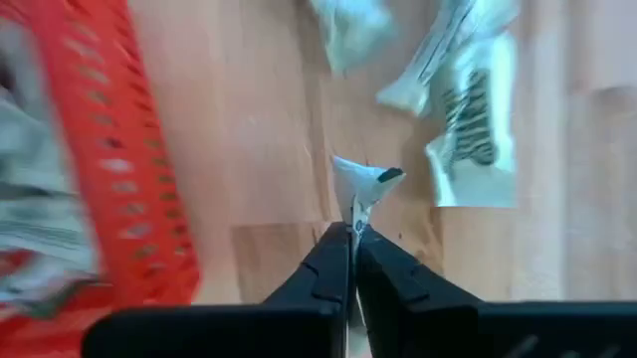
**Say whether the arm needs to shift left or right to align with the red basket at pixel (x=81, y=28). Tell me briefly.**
I'd say left.

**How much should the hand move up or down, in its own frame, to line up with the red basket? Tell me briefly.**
Approximately 0.065 m up.

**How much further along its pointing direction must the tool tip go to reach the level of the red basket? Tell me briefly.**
About 0.010 m, forward only.

